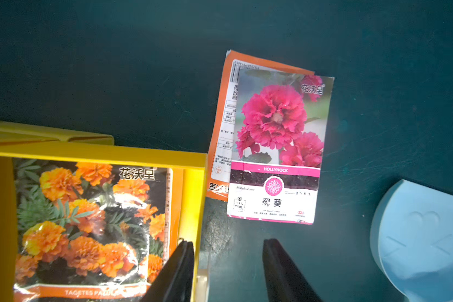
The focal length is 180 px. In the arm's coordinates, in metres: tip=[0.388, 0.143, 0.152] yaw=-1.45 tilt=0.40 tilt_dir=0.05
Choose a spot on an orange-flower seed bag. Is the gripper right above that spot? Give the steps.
Orange-flower seed bag: pixel (87, 221)
Going straight down, the gripper lands at: (225, 185)
Gap right in the picture ≈ -0.111 m
Gap up in the picture ≈ -0.006 m
Picture right, in the arm's axes = (cos(yaw), sin(yaw)) = (cos(-1.45), sin(-1.45)) = (0.121, -0.993)
Picture up, in the arm's axes = (-sin(yaw), cos(yaw)) = (0.993, 0.121)
Move = gap right · picture right + gap up · picture up = -0.111 · (0.121, -0.993) + (-0.006) · (0.993, 0.121) = (-0.019, 0.109) m
New position = tip + move = (0.388, 0.143) + (-0.019, 0.109) = (0.369, 0.252) m
Length of the move = √((-0.019)² + 0.109²) = 0.111 m
Lined up (within 0.02 m)? 0.111 ≥ 0.02, so no
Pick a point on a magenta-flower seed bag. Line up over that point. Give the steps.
Magenta-flower seed bag: pixel (274, 142)
Going straight down, the gripper lands at: (225, 185)
Gap right in the picture ≈ 0.062 m
Gap up in the picture ≈ 0.053 m
Picture right, in the arm's axes = (cos(yaw), sin(yaw)) = (cos(-1.45), sin(-1.45)) = (0.121, -0.993)
Picture up, in the arm's axes = (-sin(yaw), cos(yaw)) = (0.993, 0.121)
Move = gap right · picture right + gap up · picture up = 0.062 · (0.121, -0.993) + 0.053 · (0.993, 0.121) = (0.060, -0.055) m
New position = tip + move = (0.388, 0.143) + (0.060, -0.055) = (0.448, 0.088) m
Length of the move = √(0.060² + (-0.055)²) = 0.081 m
Lined up before moving (within 0.02 m)? 0.081 ≥ 0.02, so no
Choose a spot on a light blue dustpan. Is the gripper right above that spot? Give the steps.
Light blue dustpan: pixel (430, 235)
Going straight down, the gripper lands at: (225, 185)
Gap right in the picture ≈ 0.281 m
Gap up in the picture ≈ -0.064 m
Picture right, in the arm's axes = (cos(yaw), sin(yaw)) = (cos(-1.45), sin(-1.45)) = (0.121, -0.993)
Picture up, in the arm's axes = (-sin(yaw), cos(yaw)) = (0.993, 0.121)
Move = gap right · picture right + gap up · picture up = 0.281 · (0.121, -0.993) + (-0.064) · (0.993, 0.121) = (-0.030, -0.287) m
New position = tip + move = (0.388, 0.143) + (-0.030, -0.287) = (0.358, -0.144) m
Length of the move = √((-0.030)² + (-0.287)²) = 0.289 m
Lined up (within 0.02 m)? 0.289 ≥ 0.02, so no
